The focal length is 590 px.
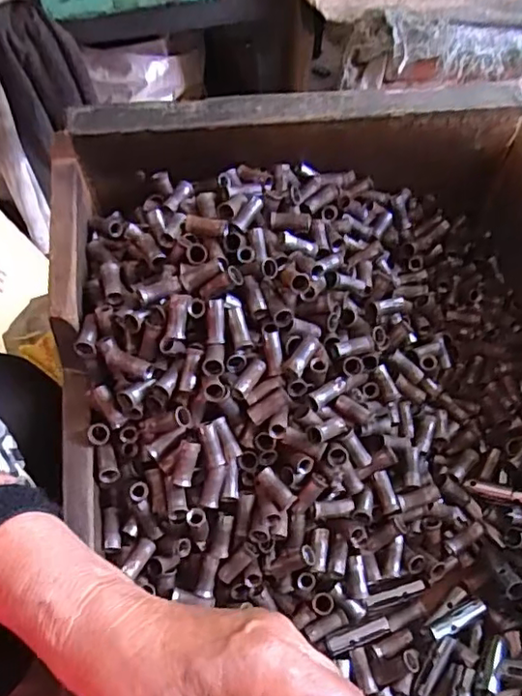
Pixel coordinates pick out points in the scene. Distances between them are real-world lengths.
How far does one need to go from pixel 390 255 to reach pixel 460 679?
0.904ft

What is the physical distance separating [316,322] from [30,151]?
2.114ft

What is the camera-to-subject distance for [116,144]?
40.2cm

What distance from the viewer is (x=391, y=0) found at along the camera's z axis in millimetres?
773

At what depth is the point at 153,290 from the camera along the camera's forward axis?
34.6cm

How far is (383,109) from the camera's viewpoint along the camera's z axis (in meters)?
0.40

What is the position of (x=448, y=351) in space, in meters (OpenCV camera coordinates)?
(0.131, 0.004, 0.410)

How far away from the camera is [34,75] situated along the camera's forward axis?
783 mm

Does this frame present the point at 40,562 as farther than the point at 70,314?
No

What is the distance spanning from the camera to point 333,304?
0.36 metres

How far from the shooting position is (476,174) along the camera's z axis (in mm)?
475

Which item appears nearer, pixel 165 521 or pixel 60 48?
pixel 165 521

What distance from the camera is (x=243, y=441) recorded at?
0.34m

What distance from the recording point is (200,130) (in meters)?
0.40

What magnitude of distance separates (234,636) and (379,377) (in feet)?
0.62

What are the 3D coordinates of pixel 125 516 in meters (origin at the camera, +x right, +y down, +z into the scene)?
(-0.079, 0.101, 0.343)

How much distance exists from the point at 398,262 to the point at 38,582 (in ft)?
1.04

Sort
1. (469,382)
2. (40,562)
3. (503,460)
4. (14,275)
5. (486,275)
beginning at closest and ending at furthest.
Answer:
1. (40,562)
2. (503,460)
3. (469,382)
4. (486,275)
5. (14,275)

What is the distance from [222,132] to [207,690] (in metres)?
0.33

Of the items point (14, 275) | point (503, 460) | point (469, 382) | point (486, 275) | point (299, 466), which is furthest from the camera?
point (14, 275)

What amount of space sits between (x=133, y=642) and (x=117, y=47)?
2.752 ft

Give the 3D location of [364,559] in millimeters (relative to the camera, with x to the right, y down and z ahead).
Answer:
(62, 125, 335)

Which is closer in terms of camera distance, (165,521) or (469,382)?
(165,521)
